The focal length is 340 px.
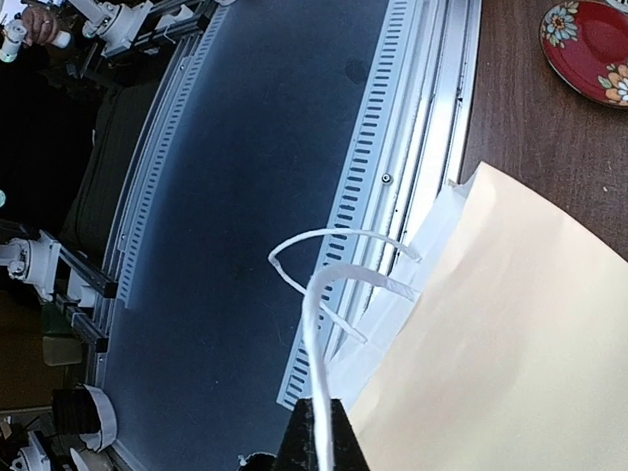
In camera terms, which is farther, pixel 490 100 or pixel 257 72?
pixel 257 72

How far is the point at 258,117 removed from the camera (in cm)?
44.8

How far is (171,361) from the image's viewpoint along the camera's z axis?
17.84 inches

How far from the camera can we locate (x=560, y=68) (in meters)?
0.267

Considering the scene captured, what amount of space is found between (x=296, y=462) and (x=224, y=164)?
444mm

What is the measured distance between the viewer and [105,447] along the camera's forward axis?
0.508 m

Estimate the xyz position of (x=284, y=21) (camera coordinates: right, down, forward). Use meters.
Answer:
(-0.048, -0.340, 0.465)

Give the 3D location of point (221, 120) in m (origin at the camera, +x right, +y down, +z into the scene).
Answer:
(-0.141, -0.174, 0.482)

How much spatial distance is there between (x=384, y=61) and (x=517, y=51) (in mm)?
165

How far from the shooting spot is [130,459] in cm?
47.7

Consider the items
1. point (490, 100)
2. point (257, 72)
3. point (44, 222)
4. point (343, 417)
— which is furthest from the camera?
point (44, 222)

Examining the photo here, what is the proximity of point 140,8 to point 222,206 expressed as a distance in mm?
678

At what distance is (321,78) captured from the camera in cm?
41.2

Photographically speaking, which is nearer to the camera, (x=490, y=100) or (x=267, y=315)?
(x=490, y=100)

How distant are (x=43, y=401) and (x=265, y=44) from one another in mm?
2684

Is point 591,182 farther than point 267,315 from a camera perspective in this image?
No

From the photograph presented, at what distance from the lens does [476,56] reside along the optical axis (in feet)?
1.067

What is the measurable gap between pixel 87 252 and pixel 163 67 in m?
0.446

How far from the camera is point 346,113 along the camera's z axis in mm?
387

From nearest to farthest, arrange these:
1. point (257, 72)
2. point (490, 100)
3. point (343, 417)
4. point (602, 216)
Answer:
point (343, 417) < point (602, 216) < point (490, 100) < point (257, 72)

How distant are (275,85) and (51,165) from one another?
0.569 meters

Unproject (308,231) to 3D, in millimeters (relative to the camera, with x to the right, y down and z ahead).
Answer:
(-6, -5, 383)

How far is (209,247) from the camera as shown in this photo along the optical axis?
0.448m
